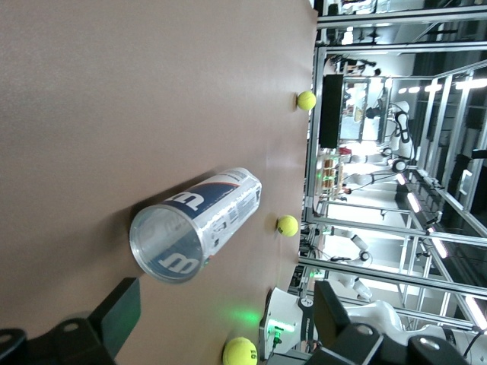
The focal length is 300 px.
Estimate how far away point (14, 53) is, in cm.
16.2
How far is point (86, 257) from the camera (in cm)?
22.4
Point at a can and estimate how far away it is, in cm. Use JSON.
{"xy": [176, 233], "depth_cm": 27.2}
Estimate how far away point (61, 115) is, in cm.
19.2
